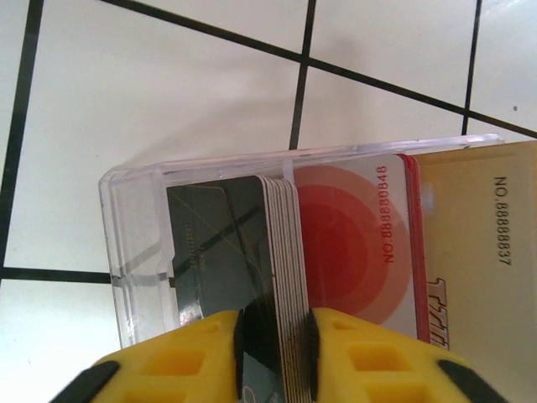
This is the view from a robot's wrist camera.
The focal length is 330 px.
Operator: How far forward along the approach axis does the card located at (480, 210) sit relative to the gripper's fingertips in centimetres? Roughly is fine. Leave out the unit.
Robot: 2
Operator: How far do you have to raise or lower the gripper, in its own frame, to point straight at the card located at (480, 210) in centimetres? Roughly is fine. Leave out the unit. Count up as positive.
Robot: +3
Operator: Operator check: the card located at (480, 210) left or right of TCP?
Robot: right
